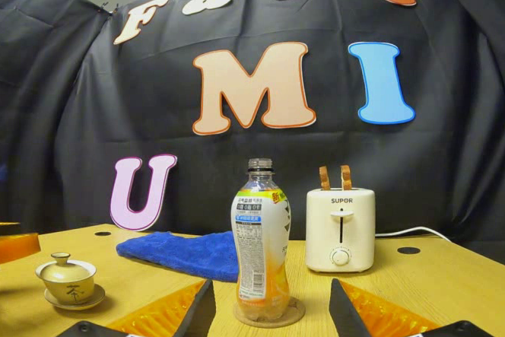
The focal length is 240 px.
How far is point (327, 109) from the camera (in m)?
0.647
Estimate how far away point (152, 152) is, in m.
0.774
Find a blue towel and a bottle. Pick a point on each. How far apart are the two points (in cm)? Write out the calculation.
Blue towel: at (200, 255), depth ~ 43.9 cm
Bottle: at (261, 205), depth ~ 23.1 cm
Offset across the image ~ 19.4 cm
Depth offset = 43.9 - 23.1 = 20.8 cm
Straight-line distance = sqrt(offset across the image**2 + depth offset**2) = sqrt(19.4**2 + 20.8**2) = 28.4 cm
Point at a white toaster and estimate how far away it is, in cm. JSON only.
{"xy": [338, 208], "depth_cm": 39.3}
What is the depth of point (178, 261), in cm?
41.3
